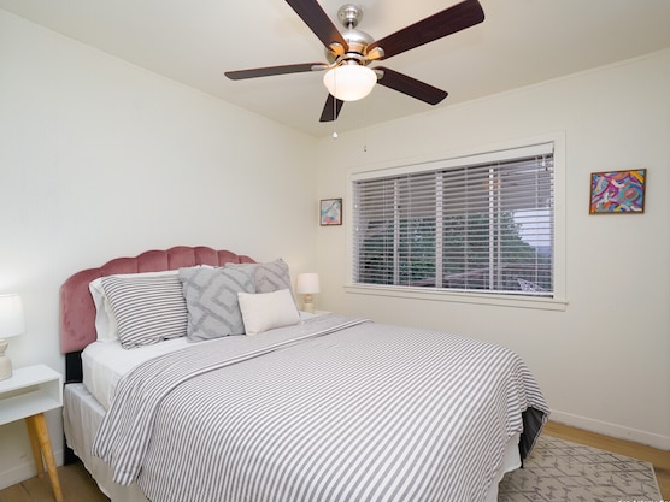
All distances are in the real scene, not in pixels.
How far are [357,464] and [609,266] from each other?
245cm

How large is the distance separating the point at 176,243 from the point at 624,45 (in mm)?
3311

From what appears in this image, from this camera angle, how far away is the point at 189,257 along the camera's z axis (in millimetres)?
2715

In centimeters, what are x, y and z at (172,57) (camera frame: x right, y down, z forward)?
(-109, -130, 238)

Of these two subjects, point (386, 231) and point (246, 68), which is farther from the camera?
point (386, 231)

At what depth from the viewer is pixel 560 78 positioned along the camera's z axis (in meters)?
2.60

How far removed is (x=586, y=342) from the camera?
2.53m

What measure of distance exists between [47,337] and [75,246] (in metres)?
0.56

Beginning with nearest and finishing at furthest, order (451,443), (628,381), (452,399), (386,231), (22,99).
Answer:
(451,443)
(452,399)
(22,99)
(628,381)
(386,231)

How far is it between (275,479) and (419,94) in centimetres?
195

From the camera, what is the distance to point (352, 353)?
1783mm

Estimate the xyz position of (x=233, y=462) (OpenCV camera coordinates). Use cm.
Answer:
(-30, 63, 105)

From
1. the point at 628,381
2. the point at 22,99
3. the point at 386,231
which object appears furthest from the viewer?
the point at 386,231

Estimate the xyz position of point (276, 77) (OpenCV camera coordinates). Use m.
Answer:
(-0.43, -1.26, 2.59)

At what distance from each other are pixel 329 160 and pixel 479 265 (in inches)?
77.0

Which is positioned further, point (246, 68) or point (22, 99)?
point (246, 68)

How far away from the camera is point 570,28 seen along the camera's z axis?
2.03m

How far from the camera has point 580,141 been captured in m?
2.54

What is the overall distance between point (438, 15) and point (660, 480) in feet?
8.70

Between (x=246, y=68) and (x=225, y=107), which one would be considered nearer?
(x=246, y=68)

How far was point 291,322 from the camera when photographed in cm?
243

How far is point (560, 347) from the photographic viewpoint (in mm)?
2628

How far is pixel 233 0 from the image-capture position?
183cm
